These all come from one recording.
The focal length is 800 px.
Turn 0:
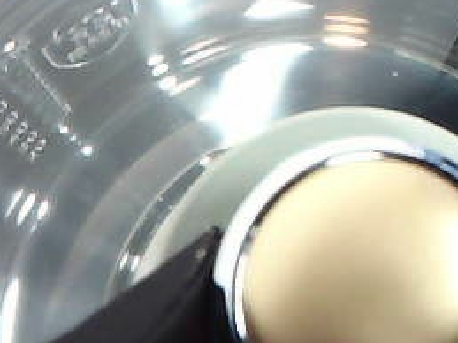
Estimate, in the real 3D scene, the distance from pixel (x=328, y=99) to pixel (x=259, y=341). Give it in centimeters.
About 13.3 cm.
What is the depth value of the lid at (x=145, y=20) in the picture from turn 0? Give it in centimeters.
About 21.6 cm.
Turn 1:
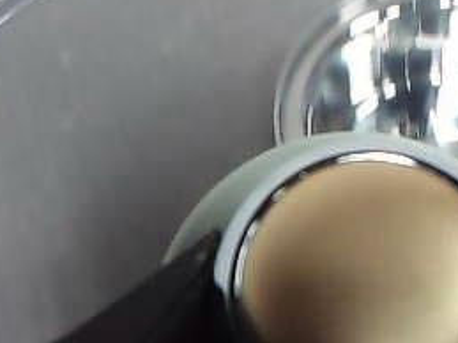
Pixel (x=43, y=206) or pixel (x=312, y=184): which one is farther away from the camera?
Pixel (x=43, y=206).
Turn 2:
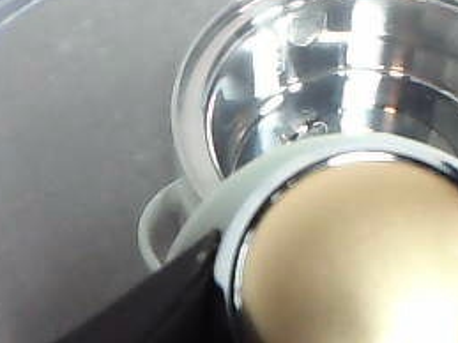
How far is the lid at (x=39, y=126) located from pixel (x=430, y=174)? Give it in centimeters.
About 54.3 cm.
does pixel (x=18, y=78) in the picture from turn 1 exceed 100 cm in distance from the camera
No.
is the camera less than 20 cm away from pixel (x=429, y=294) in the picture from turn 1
Yes.
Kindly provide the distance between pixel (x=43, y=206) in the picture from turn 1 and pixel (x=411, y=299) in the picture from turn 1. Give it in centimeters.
About 51.1 cm.
